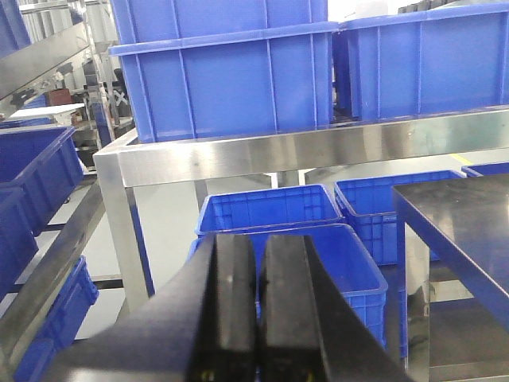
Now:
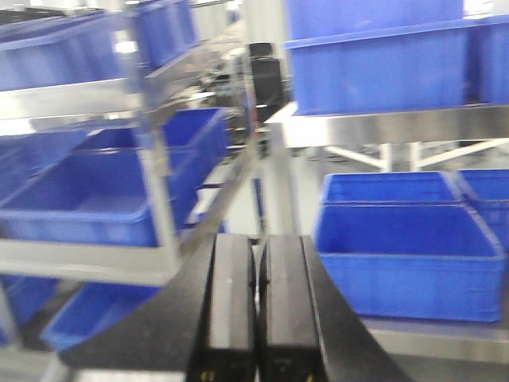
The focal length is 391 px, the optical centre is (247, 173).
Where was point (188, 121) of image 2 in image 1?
[27, 145]
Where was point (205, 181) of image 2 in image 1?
[51, 221]
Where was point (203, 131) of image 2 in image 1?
[40, 159]
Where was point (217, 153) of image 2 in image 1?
[67, 184]
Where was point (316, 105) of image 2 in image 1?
[161, 129]
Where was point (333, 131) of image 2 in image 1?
[185, 163]
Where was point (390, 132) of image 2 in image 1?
[254, 161]
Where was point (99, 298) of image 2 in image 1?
out of view
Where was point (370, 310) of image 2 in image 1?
hidden
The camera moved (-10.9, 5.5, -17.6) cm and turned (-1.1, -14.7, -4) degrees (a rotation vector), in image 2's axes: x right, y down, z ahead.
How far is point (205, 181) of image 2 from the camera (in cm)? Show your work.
In image 1: (51, 221)
Lens distortion: small
Without the rotation = (51, 221) rotated by (1.1, 14.7, 4) degrees = (162, 200)
Parallax in x = 162 - 205 = -43 px
Pixels from centre = 162 - 247 = -85 px
Depth = (focal length * move right - pixels from centre * move ahead) / parallax = (391 * (-10.9) - (-85) * (-17.6)) / (-43) = (-4261.9 - 1496) / (-43) = -5757.9 / (-43) = 133.9 cm
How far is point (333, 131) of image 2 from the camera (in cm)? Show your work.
In image 1: (185, 163)
Lens distortion: small
Without the rotation = (185, 163) rotated by (1.1, 14.7, 4) degrees = (287, 155)
Parallax in x = 287 - 333 = -46 px
Pixels from centre = 287 - 247 = 40 px
Depth = (focal length * move right - pixels from centre * move ahead) / parallax = (391 * (-10.9) - 40 * (-17.6)) / (-46) = (-4261.9 - (-704)) / (-46) = -3557.9 / (-46) = 77.3 cm
